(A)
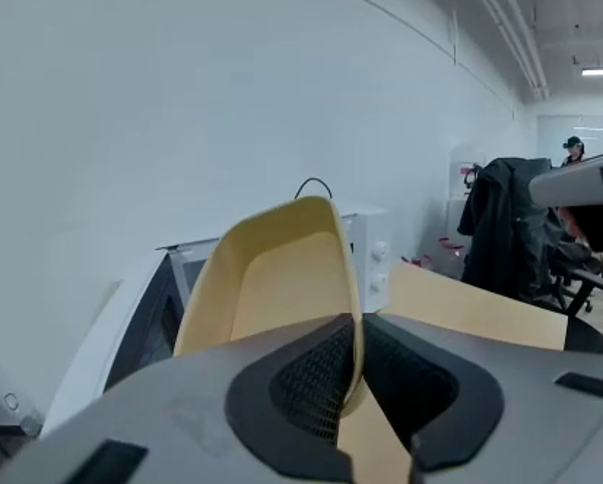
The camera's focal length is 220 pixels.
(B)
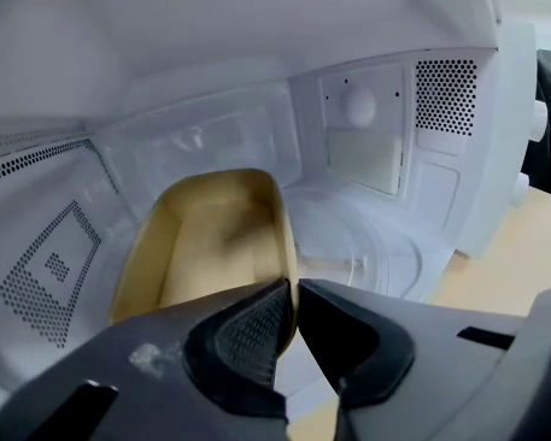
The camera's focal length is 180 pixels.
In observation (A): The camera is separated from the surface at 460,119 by 1.43 metres.
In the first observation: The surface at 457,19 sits 1.11 metres from the camera.
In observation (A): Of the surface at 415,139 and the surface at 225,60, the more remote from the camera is the surface at 415,139.
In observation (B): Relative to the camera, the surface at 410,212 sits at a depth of 0.16 metres.
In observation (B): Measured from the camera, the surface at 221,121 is 0.22 metres away.
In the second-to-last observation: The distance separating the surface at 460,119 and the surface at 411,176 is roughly 0.95 metres.
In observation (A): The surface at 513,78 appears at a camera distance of 1.97 metres.
